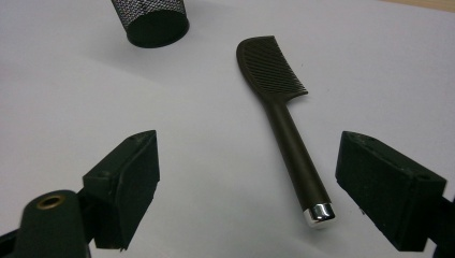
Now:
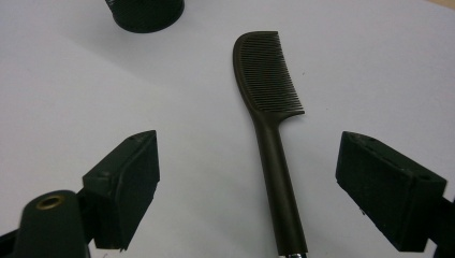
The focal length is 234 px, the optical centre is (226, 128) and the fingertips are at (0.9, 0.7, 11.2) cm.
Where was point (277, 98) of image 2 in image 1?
[281, 83]
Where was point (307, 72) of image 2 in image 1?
[305, 64]
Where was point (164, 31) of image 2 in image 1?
[173, 45]
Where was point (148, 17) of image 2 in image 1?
[158, 34]
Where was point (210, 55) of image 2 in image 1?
[216, 59]
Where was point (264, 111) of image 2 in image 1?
[271, 93]
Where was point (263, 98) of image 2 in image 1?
[268, 84]
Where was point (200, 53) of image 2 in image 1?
[206, 58]
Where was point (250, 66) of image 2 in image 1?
[253, 61]
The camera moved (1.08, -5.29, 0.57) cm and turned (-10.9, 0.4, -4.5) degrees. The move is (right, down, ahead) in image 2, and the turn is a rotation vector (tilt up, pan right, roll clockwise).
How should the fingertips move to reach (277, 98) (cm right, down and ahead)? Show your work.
Same point in image 1: (281, 83)
Lens distortion: small
With the camera's turn undone = (281, 83) rotated by (10.9, -0.4, 4.5) degrees = (288, 39)
Shift in y = 39 - 98 = -59 px
Pixels from centre = 39 - 128 = -89 px
Depth = (focal length * move down - pixels from centre * move ahead) / shift = (234 * (-5.29) - (-89) * 0.57) / (-59) = (-1237.86 - (-50.73)) / (-59) = -1187.13 / (-59) = 20.1 cm
Right of the camera = (x - centre x) * depth / focal length = (277 - 226) * 20.1 / 234 = 4.4 cm
Down from the camera = (y - centre y) * depth / focal length = (98 - 128) * 20.1 / 234 = -2.6 cm
From the fingertips = (right, down, depth) - fingertips = (4.4, -2.6, 20.1) - (0.9, 0.7, 11.2) = (3.5, -3.3, 8.9) cm
Between the fingers? no
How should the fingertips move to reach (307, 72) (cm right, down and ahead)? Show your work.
Same point in image 1: (305, 64)
Lens distortion: small
With the camera's turn undone = (305, 64) rotated by (10.9, -0.4, 4.5) degrees = (316, 20)
Shift in y = 20 - 72 = -52 px
Pixels from centre = 20 - 128 = -108 px
Depth = (focal length * move down - pixels from centre * move ahead) / shift = (234 * (-5.29) - (-108) * 0.57) / (-52) = (-1237.86 - (-61.56)) / (-52) = -1176.3 / (-52) = 22.6 cm
Right of the camera = (x - centre x) * depth / focal length = (307 - 226) * 22.6 / 234 = 7.8 cm
Down from the camera = (y - centre y) * depth / focal length = (72 - 128) * 22.6 / 234 = -5.4 cm
From the fingertips = (right, down, depth) - fingertips = (7.8, -5.4, 22.6) - (0.9, 0.7, 11.2) = (6.9, -6.1, 11.4) cm
Between the fingers? no
